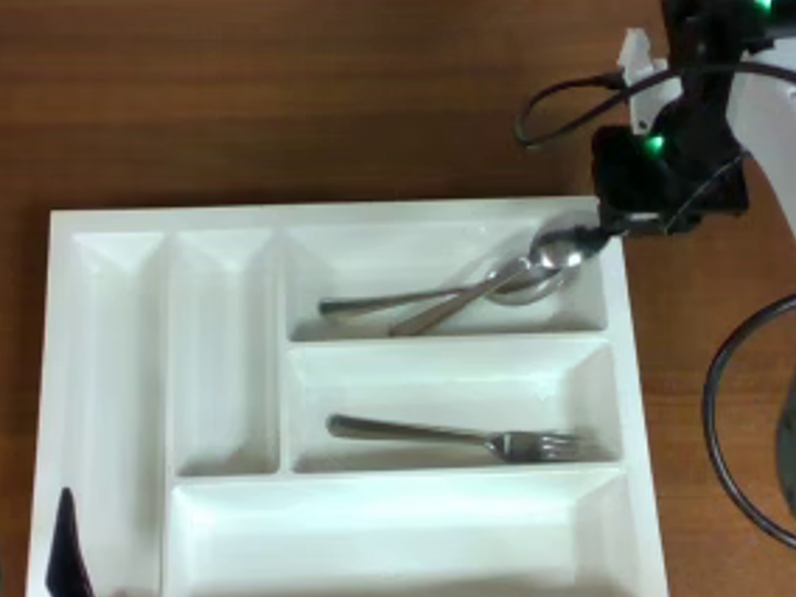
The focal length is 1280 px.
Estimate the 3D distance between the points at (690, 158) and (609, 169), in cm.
6.4
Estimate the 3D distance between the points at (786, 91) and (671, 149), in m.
0.163
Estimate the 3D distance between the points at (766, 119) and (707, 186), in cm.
16.5
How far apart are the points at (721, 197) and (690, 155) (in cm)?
7.8
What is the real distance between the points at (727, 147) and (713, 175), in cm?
3.9
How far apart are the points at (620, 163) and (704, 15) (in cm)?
15.1
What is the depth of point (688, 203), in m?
0.859
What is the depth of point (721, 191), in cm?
87.4
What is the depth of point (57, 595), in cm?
71.1
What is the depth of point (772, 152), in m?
0.674
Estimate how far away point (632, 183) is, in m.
0.861
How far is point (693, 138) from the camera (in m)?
0.795
